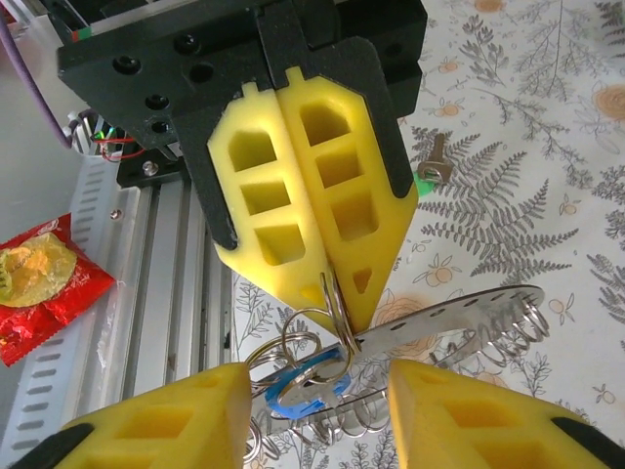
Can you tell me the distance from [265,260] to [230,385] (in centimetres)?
2.9

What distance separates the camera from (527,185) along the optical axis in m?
0.274

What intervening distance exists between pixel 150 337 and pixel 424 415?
244 mm

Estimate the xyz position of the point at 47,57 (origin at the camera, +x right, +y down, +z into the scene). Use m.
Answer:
(-0.354, -0.234, 0.498)

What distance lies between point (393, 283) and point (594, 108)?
219 millimetres

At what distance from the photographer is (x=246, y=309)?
264 mm

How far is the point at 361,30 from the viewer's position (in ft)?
0.378

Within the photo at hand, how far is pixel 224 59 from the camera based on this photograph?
0.096 metres

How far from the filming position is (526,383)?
209 mm

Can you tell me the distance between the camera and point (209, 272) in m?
0.288

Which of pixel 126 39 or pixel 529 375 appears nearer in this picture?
pixel 126 39

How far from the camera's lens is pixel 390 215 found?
92mm

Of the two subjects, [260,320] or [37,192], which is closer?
[260,320]

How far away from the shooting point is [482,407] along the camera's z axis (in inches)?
2.83

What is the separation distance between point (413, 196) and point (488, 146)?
0.793 ft

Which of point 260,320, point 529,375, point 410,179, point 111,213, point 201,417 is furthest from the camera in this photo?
point 111,213

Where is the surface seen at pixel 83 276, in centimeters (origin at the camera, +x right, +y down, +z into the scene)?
(-17.0, 3.1, 27.7)

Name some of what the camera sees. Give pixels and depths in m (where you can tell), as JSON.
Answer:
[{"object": "desk", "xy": [547, 147], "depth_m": 0.288}, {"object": "keyring", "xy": [469, 315]}]
